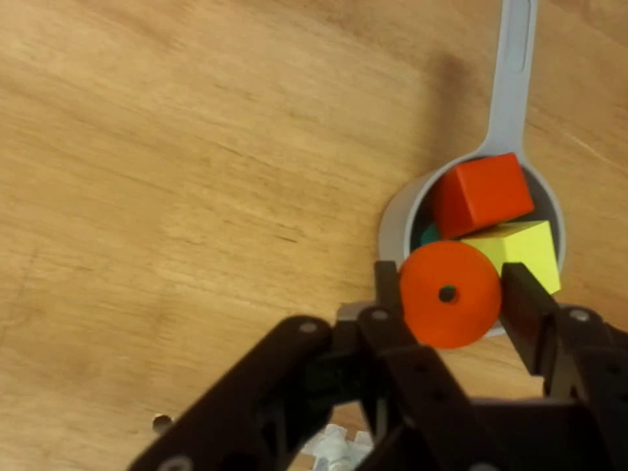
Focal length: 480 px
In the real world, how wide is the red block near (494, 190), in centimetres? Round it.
3 cm
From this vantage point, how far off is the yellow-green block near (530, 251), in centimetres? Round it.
22 cm
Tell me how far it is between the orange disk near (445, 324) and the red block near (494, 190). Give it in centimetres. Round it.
7 cm
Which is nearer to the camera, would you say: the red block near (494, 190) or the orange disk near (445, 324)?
The orange disk
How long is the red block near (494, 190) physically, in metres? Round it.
0.04 m
